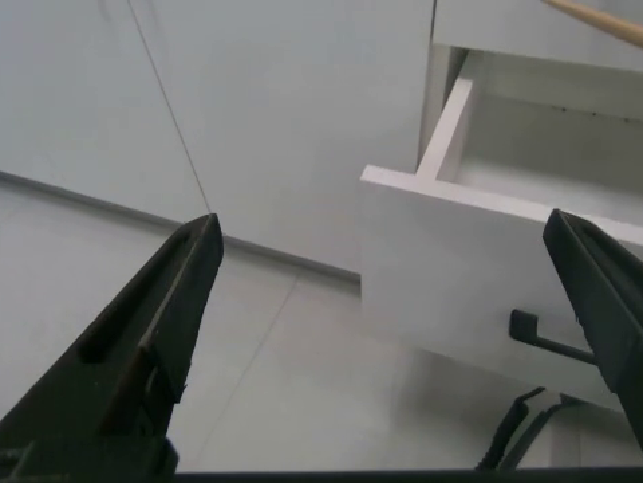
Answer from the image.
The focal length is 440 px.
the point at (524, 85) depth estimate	62.7 cm
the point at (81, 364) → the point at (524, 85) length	68.6 cm
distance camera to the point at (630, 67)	37.8 cm
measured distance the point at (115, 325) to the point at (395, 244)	26.6 cm
